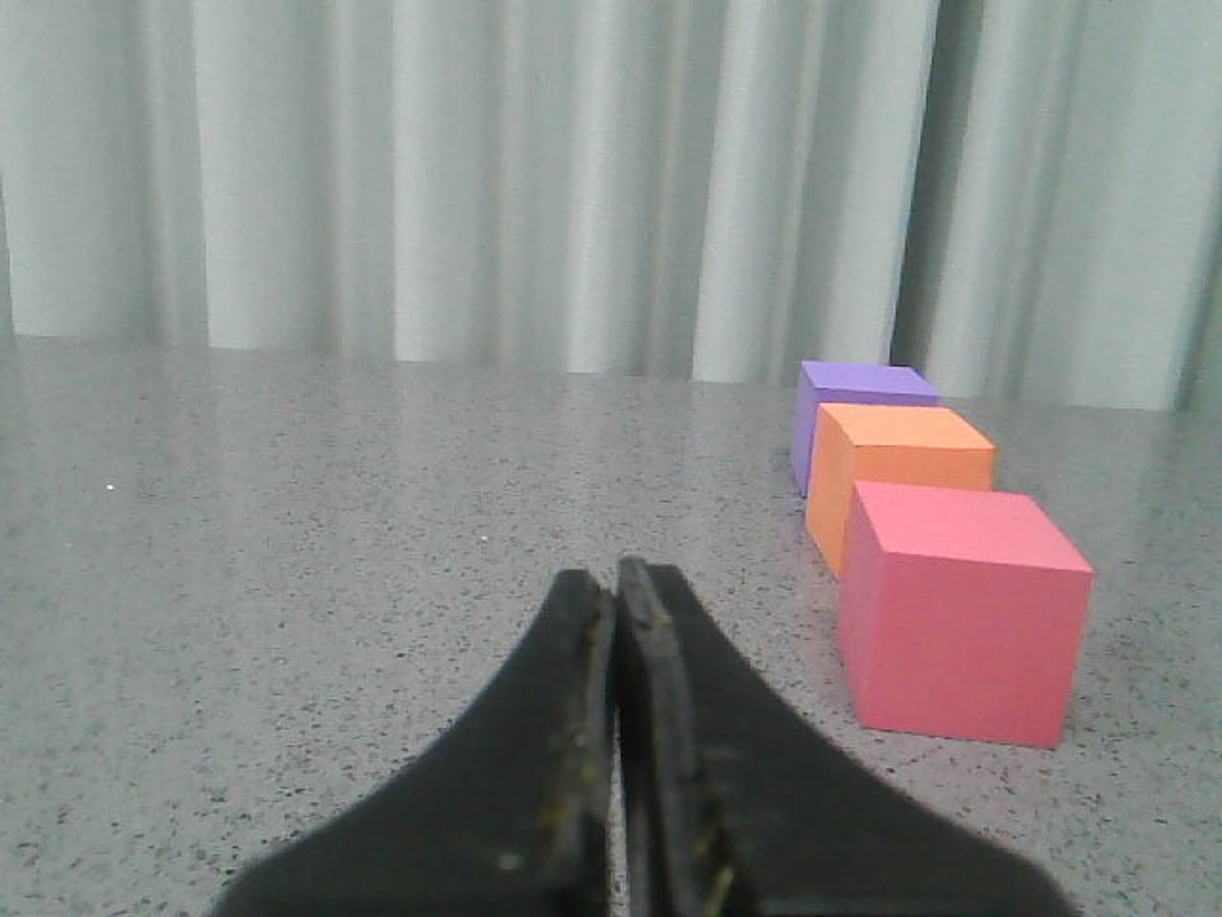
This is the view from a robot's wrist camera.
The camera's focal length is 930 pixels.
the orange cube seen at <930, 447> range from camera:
38 centimetres
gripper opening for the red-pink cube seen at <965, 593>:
8 centimetres
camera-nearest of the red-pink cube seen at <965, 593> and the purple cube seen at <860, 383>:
the red-pink cube
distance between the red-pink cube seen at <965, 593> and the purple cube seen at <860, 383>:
22 centimetres
